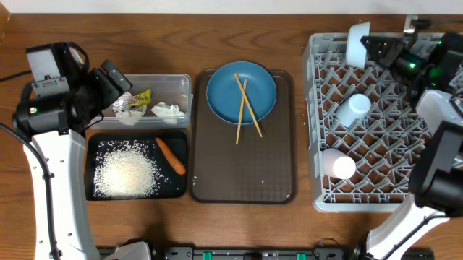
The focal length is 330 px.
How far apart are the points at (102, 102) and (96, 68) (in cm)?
6.2
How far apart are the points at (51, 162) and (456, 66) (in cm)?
74.9
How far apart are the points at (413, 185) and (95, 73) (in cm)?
58.1
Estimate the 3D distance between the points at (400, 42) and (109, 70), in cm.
62.1
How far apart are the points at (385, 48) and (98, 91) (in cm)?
64.5
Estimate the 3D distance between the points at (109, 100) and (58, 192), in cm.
24.9
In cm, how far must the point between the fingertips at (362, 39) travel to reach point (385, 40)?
5.9
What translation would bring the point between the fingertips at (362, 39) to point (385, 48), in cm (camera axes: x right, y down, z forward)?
4.2, 3.1, -3.8
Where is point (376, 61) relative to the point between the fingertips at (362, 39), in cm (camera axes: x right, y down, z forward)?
2.1, 6.1, -3.4
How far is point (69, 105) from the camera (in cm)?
44.8
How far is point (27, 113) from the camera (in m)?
0.44
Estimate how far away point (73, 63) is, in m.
0.52
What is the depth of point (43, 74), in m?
0.48
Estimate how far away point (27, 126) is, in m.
0.43
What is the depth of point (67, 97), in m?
0.45
